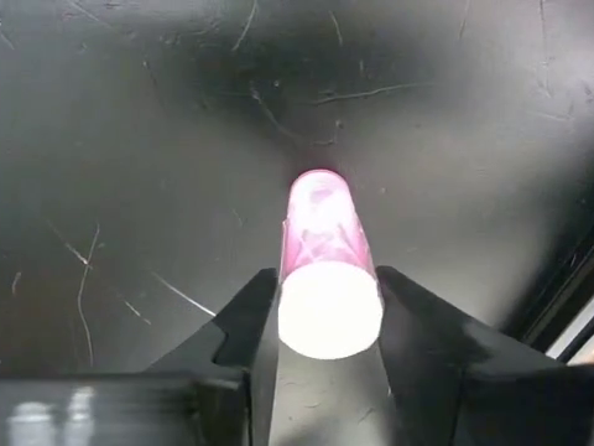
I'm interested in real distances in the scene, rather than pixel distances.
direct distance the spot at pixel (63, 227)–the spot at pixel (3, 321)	8.4 centimetres
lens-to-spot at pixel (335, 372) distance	20.9 centimetres
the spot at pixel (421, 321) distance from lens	7.5 centimetres
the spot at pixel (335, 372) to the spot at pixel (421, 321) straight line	14.7 centimetres
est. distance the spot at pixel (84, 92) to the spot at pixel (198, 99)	3.9 centimetres
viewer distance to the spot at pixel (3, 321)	21.0 centimetres
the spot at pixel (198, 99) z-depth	13.4 centimetres
